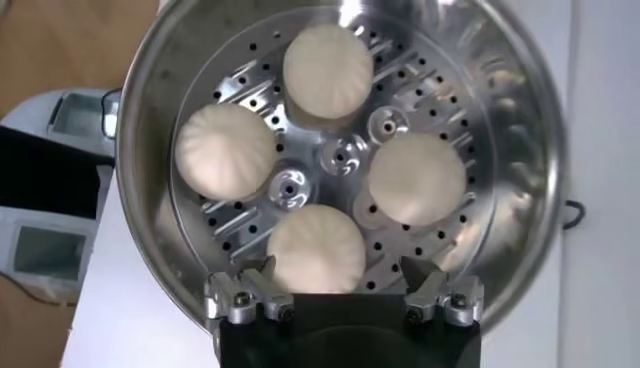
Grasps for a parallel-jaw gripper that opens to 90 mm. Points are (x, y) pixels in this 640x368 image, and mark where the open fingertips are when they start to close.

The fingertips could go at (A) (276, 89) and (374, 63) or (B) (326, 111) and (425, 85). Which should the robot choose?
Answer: A

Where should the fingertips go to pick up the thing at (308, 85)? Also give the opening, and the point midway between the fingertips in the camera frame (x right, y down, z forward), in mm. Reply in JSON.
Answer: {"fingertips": [[274, 72], [379, 88]], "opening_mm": 90, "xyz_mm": [3, -91, 280]}

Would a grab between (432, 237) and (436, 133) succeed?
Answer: Yes

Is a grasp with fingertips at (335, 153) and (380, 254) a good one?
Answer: No

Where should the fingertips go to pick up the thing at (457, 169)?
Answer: [[390, 130], [434, 231]]

